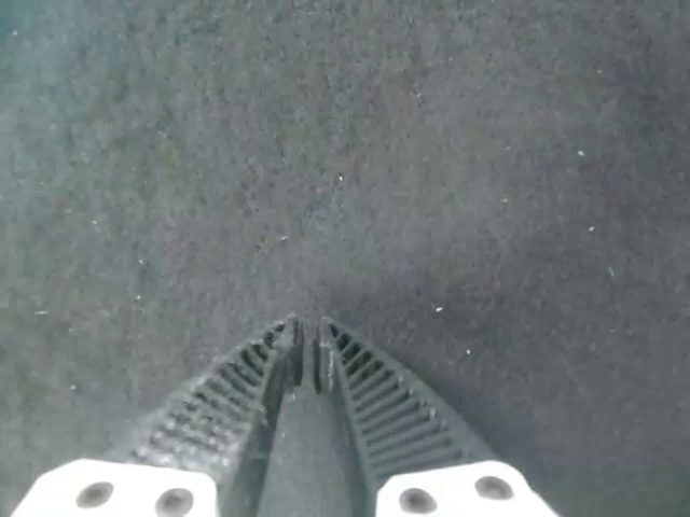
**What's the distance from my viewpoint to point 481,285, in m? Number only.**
0.136

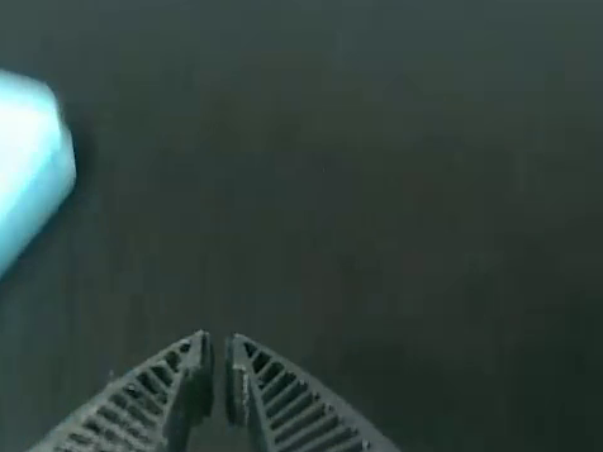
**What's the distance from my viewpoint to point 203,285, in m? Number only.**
0.216

